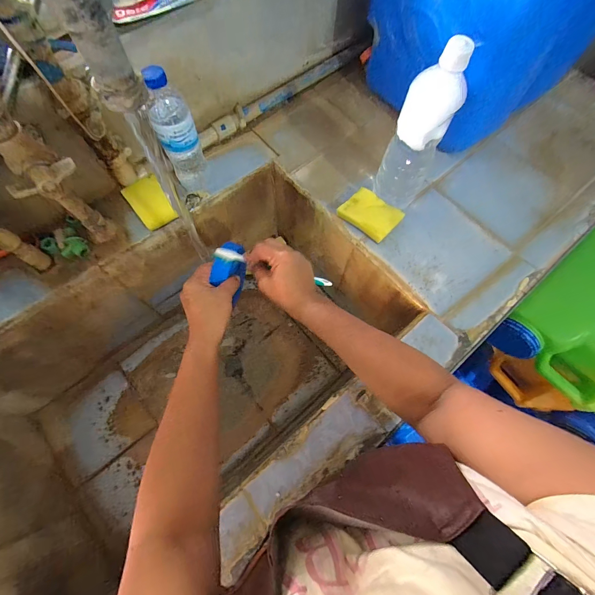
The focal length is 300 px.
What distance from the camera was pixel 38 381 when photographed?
654 mm

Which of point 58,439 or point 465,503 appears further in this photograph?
point 58,439

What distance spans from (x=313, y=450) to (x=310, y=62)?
777 millimetres

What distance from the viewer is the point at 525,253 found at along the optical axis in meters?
0.58

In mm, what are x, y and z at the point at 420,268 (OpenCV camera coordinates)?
(220, -51, 544)

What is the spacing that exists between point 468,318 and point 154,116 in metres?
0.58

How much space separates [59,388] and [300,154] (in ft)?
2.45

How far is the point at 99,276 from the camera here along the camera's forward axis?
0.55m

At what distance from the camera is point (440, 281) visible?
0.53m

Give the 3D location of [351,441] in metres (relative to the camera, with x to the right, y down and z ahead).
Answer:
(0.077, 0.207, 0.436)

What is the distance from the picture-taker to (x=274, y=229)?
80.8cm

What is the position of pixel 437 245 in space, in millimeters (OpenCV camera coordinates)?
(257, -95, 555)

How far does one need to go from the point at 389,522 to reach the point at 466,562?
0.198ft

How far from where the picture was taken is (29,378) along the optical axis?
0.64m

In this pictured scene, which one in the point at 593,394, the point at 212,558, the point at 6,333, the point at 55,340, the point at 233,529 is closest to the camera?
the point at 212,558

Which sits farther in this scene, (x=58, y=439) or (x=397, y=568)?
(x=58, y=439)

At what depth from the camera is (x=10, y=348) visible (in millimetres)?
524

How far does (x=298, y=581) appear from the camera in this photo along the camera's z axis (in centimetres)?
20.0

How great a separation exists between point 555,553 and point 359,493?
145mm

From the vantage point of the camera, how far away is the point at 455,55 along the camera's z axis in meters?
0.35

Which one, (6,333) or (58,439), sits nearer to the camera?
(6,333)

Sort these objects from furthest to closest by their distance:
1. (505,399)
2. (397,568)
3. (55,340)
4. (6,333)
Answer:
(505,399)
(55,340)
(6,333)
(397,568)

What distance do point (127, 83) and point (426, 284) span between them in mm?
487
